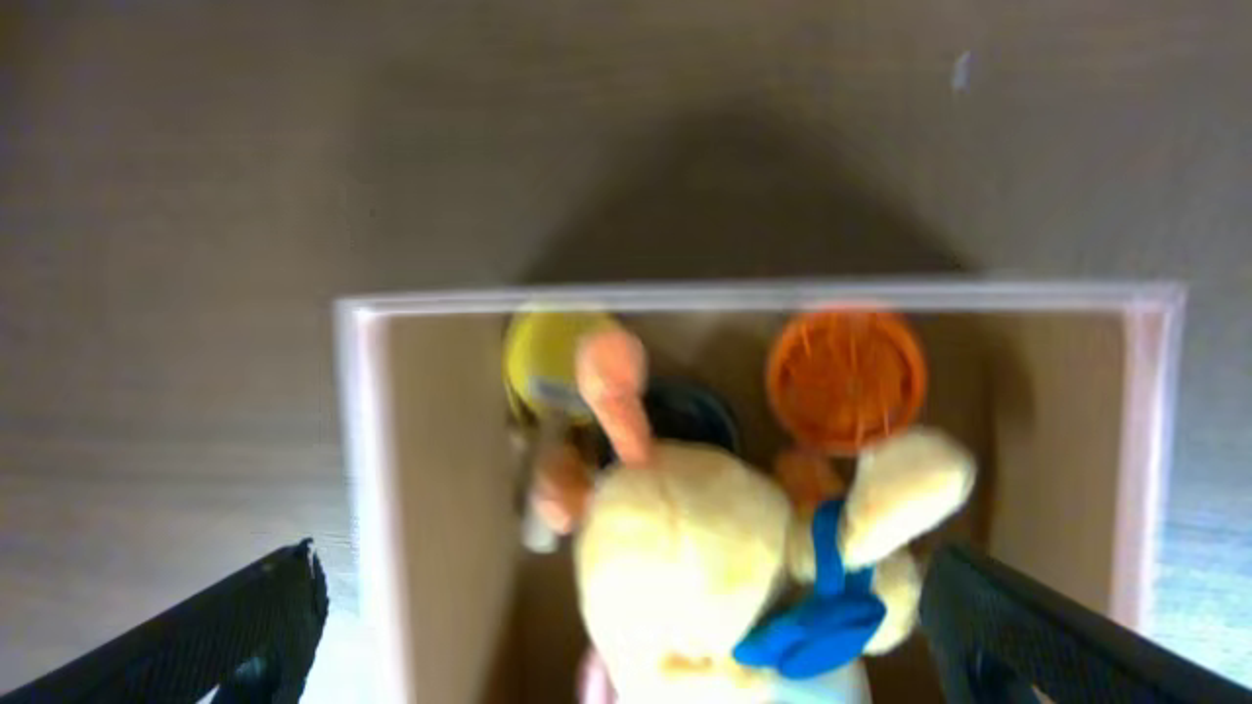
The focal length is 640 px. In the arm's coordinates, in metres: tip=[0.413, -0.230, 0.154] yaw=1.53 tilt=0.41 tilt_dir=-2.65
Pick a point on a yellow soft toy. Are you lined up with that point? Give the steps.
Yellow soft toy: pixel (683, 568)
Where the gripper would land: (709, 411)
Gap right in the picture ≈ -0.001 m
Gap up in the picture ≈ -0.031 m
Picture right, in the arm's axes = (cos(yaw), sin(yaw)) = (cos(1.53), sin(1.53)) = (0.041, 0.999)
Picture up, in the arm's axes = (-sin(yaw), cos(yaw)) = (-0.999, 0.041)
Move = gap right · picture right + gap up · picture up = -0.001 · (0.041, 0.999) + (-0.031) · (-0.999, 0.041) = (0.031, -0.002) m
Target = tip + move = (0.413, -0.230) + (0.031, -0.002) = (0.444, -0.232) m
Distance to move = √(0.031² + (-0.002)²) = 0.031 m
Lined up (within 0.02 m)? 0.031 ≥ 0.02, so no
